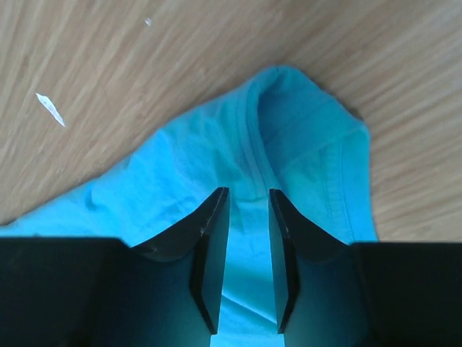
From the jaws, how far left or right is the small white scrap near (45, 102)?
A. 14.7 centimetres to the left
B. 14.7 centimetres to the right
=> A
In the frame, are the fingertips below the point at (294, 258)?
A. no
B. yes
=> A
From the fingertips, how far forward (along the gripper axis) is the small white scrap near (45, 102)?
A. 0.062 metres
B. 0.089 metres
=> B
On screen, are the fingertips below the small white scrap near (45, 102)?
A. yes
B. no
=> A
